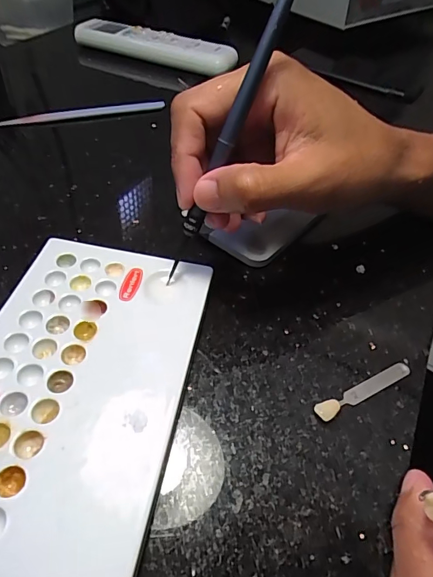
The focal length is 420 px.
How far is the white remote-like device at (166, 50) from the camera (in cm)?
44.6
